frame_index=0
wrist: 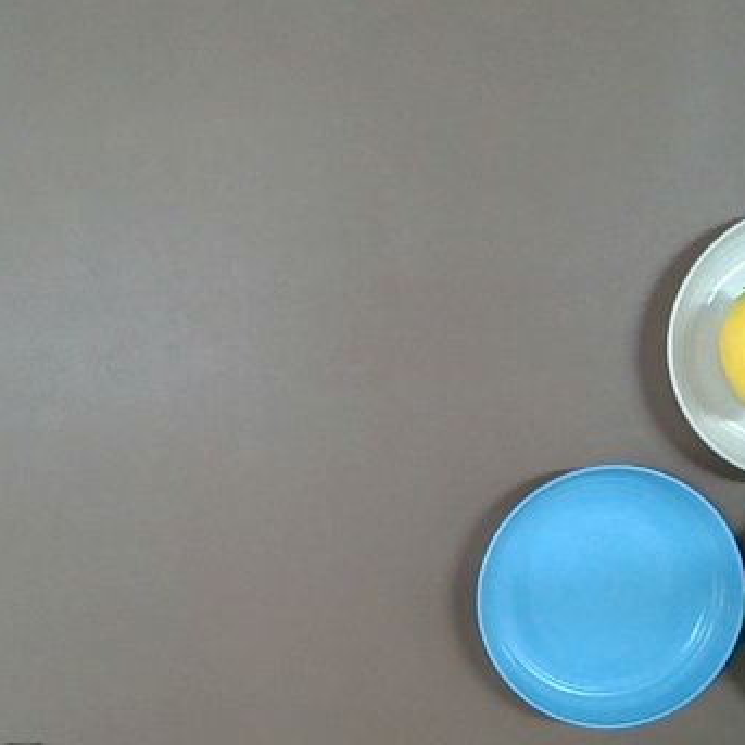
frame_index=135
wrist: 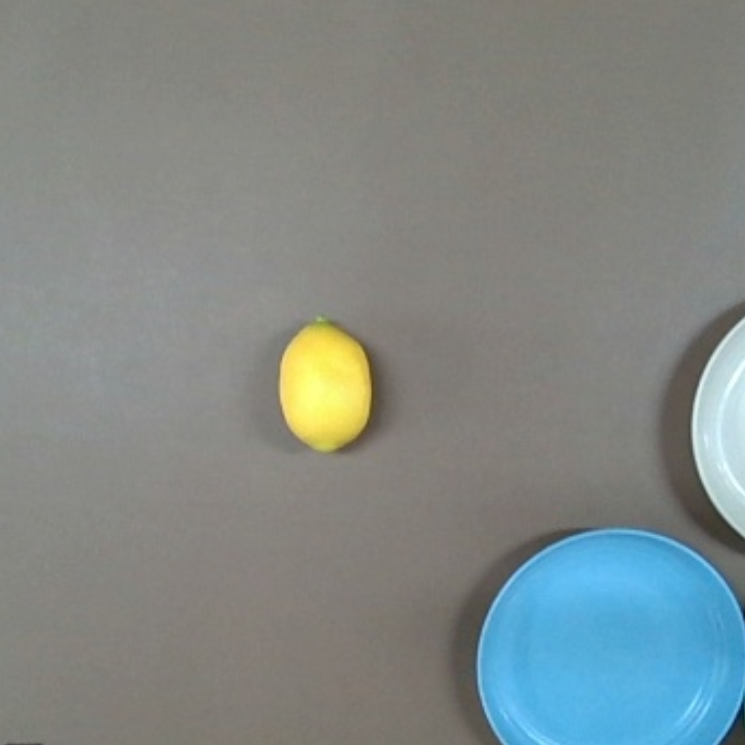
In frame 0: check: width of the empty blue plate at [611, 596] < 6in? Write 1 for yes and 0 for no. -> 0
